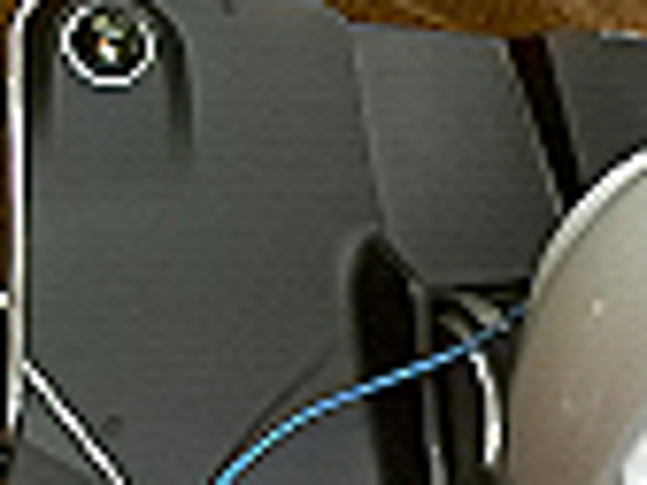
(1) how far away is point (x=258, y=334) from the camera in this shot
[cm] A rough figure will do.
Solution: 44cm
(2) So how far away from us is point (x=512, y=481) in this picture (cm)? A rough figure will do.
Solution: 19cm
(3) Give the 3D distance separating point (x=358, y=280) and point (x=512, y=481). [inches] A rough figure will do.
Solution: 11in
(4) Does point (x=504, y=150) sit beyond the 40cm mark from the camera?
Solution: yes
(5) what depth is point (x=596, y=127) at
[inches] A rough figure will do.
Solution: 24in
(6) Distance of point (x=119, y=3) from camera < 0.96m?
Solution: yes
